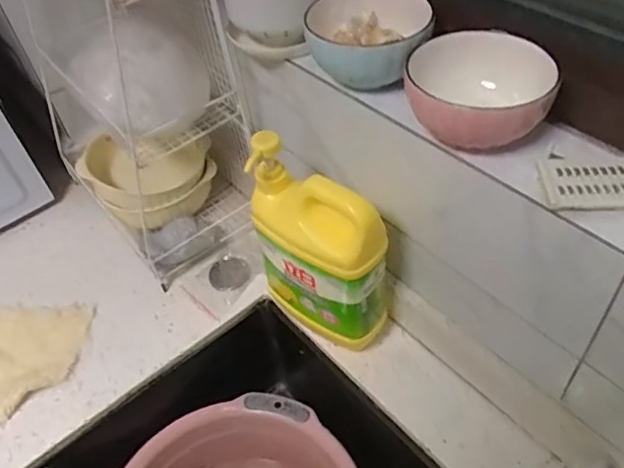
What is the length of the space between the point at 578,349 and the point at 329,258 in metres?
0.227

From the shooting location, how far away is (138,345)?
0.690 meters

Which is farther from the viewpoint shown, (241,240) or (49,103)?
(49,103)

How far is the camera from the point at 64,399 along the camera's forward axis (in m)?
0.656

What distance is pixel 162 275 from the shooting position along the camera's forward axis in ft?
2.412

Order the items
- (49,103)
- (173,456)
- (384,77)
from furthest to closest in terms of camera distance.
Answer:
1. (49,103)
2. (173,456)
3. (384,77)

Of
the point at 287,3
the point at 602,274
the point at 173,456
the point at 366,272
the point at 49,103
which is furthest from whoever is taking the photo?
the point at 49,103

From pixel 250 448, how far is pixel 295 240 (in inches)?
13.06

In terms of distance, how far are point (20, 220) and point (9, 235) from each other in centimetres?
3.2

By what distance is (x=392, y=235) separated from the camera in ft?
2.037

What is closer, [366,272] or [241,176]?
[366,272]

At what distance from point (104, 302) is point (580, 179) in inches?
23.65

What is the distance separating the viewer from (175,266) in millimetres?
732

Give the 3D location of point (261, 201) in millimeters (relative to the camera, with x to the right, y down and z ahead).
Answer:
(-51, -33, 572)

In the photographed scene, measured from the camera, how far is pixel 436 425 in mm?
588

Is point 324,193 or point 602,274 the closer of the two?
point 602,274

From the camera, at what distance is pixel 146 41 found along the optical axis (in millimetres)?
656

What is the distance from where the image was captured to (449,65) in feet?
1.522

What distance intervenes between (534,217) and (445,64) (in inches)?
5.74

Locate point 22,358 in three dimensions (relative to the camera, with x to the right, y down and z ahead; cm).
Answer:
(-35.6, 15.3, 69.0)

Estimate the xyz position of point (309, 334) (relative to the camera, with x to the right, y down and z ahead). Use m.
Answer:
(-0.003, 0.121, 0.671)

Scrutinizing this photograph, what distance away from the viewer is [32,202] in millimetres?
828

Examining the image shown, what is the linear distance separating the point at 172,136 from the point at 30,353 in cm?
32.4
